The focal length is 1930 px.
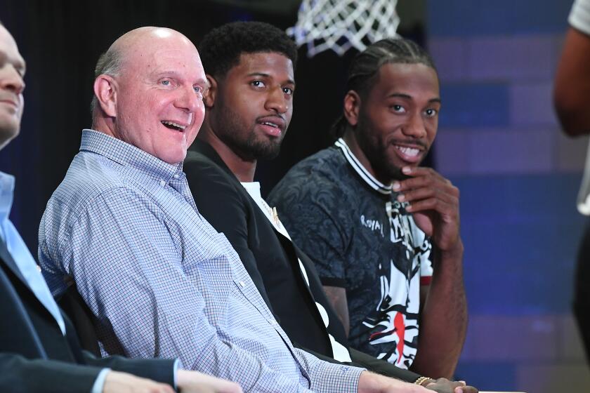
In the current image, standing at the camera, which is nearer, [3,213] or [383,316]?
[3,213]

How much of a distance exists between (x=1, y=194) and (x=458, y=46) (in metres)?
8.40

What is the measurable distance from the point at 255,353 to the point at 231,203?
694 mm

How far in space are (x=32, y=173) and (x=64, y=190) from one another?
4.42 m

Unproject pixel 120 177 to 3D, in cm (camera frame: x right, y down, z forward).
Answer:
(-35, -4, 382)

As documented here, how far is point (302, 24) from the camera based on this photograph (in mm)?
9344

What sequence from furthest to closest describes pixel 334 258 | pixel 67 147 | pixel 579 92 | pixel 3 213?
pixel 67 147 → pixel 334 258 → pixel 3 213 → pixel 579 92

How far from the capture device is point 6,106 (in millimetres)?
2947

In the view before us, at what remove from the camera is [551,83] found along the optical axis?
11008 millimetres

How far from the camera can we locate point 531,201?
10.9 metres

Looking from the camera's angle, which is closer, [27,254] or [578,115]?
[578,115]

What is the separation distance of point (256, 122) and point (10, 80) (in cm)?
218

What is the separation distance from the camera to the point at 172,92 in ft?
13.7

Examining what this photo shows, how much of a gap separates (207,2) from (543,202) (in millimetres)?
2390

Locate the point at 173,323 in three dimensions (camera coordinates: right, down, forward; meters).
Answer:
(-0.22, 0.23, 3.51)

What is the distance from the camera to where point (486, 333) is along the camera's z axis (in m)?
10.8

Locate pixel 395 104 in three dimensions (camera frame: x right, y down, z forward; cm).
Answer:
(31, -28, 590)

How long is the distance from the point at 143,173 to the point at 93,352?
1.78 ft

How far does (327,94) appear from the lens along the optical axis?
10.4 m

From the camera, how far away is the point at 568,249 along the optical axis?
1075 cm

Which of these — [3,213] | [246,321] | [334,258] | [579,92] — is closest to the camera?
[579,92]

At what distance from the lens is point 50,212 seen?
378cm

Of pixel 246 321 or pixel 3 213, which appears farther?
pixel 246 321
